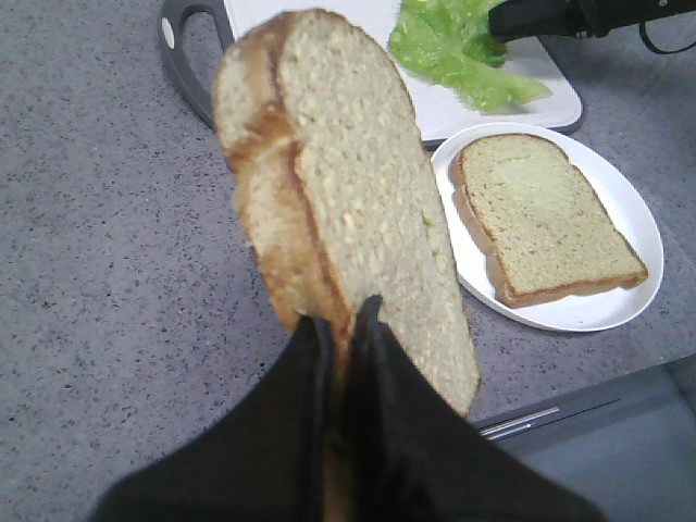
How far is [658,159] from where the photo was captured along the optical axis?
47.8cm

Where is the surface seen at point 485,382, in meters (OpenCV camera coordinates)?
(0.085, 0.090, 0.332)

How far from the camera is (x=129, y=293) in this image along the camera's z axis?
32.2cm

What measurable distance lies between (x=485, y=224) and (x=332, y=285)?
0.908 ft

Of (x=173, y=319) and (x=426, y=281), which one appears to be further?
(x=173, y=319)

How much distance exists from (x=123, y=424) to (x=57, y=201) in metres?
0.15

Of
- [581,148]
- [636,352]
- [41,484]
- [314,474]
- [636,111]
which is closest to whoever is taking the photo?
[314,474]

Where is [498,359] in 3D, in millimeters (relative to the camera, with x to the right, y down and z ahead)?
(96, 78, 342)

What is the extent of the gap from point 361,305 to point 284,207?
2.9 cm

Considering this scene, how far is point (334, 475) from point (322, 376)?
2.6 centimetres

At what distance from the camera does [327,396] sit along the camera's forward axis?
0.11 m

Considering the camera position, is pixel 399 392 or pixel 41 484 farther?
pixel 41 484

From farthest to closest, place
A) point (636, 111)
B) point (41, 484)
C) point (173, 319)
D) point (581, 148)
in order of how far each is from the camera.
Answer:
1. point (636, 111)
2. point (581, 148)
3. point (173, 319)
4. point (41, 484)

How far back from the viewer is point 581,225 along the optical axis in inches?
15.32

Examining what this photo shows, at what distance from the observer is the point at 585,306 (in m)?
0.37

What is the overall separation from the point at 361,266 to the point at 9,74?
1.276 ft

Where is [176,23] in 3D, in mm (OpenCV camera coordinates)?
(-140, -174, 438)

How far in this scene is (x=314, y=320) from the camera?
11.6 cm

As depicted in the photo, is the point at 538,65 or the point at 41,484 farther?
the point at 538,65

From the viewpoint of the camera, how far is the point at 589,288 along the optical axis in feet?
1.22

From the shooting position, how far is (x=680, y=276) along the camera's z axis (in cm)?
40.8

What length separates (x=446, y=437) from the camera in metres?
0.07

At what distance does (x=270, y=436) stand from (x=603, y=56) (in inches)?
23.27
